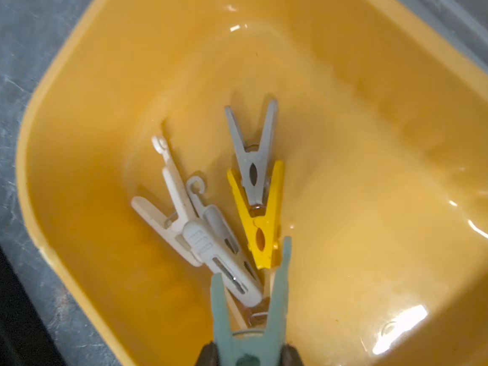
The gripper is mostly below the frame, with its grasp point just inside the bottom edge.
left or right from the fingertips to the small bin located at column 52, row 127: left
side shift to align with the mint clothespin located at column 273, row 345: 0.5 centimeters right
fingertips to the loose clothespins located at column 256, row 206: 0.1 centimeters left, 1.2 centimeters up, 7.8 centimeters forward
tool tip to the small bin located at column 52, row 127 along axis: 7.7 centimeters
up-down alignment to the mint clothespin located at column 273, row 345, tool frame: 0.5 centimeters up
